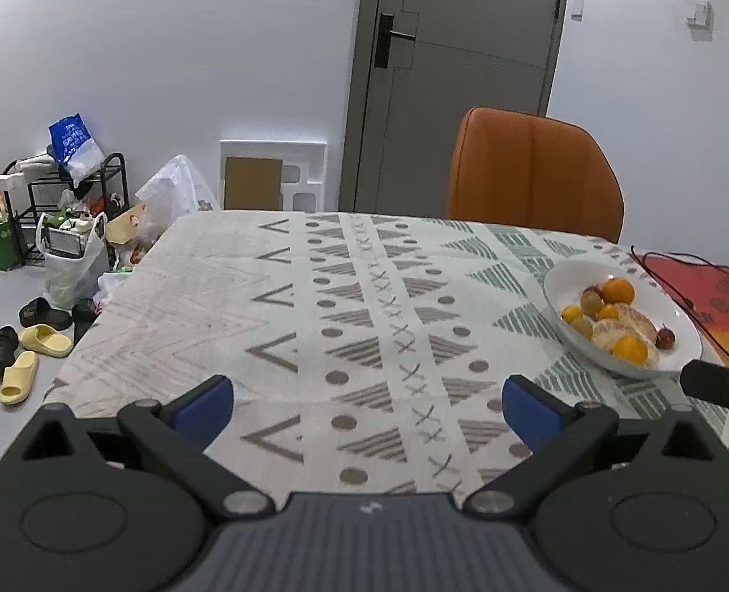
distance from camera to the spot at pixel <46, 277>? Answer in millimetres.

~1409 mm

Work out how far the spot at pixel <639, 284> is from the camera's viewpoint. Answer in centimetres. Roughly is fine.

~46 cm

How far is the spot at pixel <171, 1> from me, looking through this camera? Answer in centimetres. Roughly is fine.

~127 cm

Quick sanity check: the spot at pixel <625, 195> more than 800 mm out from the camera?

yes

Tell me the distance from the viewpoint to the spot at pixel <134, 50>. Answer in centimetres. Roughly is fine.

~136 cm

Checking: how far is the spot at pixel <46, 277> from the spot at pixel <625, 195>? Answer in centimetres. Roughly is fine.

~226 cm

